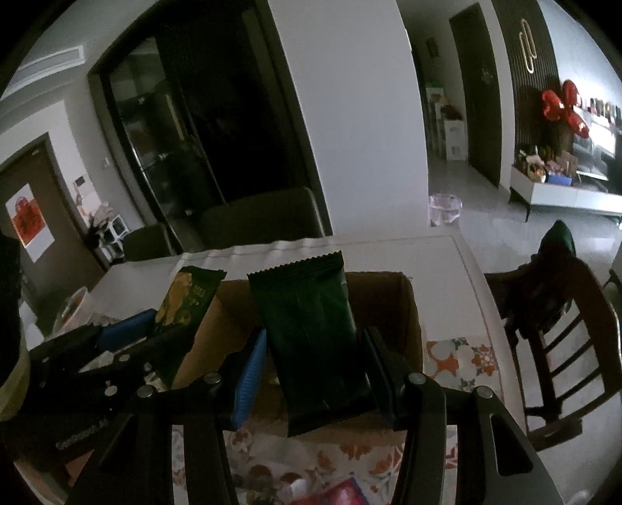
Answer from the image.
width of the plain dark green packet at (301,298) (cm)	4
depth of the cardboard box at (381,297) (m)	0.24
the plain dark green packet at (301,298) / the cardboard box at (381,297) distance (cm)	15
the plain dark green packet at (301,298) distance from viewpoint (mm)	115
